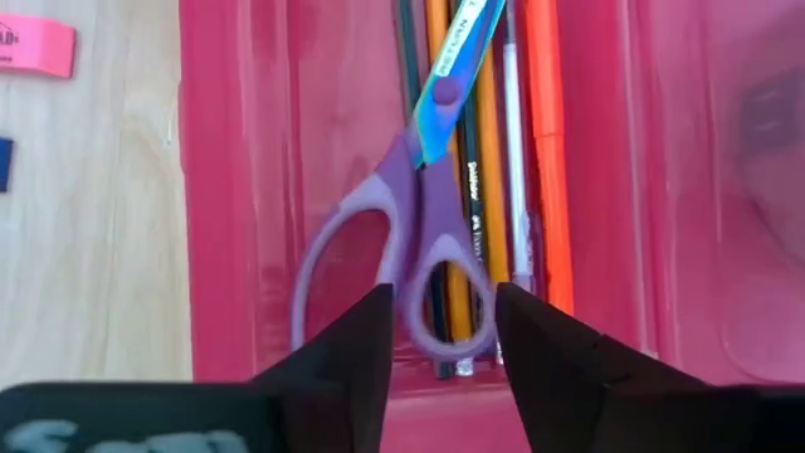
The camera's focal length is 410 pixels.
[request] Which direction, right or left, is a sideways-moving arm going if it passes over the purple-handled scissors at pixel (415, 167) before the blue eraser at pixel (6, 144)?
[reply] left
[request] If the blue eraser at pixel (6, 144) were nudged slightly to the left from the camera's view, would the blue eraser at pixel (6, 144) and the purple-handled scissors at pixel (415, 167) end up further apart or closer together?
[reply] further apart
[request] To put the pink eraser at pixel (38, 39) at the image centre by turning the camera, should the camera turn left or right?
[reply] left
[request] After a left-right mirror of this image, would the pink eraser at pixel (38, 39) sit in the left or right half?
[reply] right
